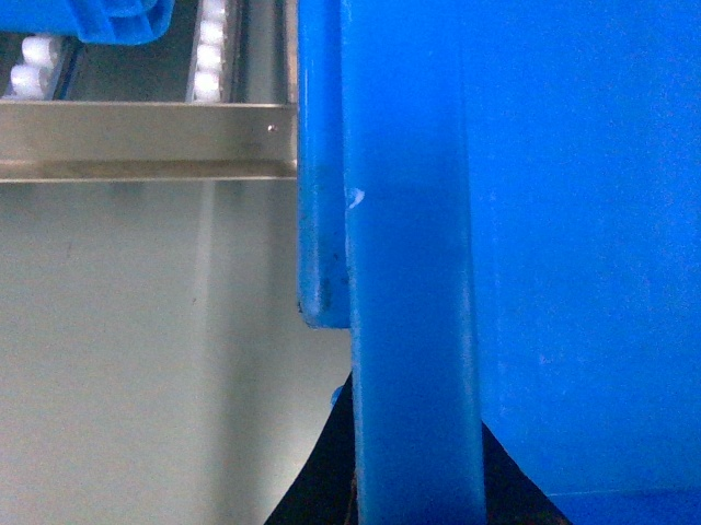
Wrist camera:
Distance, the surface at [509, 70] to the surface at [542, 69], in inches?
0.7 inches
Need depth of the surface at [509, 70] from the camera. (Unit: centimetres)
21.9 centimetres
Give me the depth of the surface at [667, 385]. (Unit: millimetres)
223 millimetres
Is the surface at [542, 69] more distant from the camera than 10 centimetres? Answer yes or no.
yes
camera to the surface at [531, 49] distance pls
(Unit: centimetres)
22.1 centimetres
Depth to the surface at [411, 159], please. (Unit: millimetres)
61 millimetres
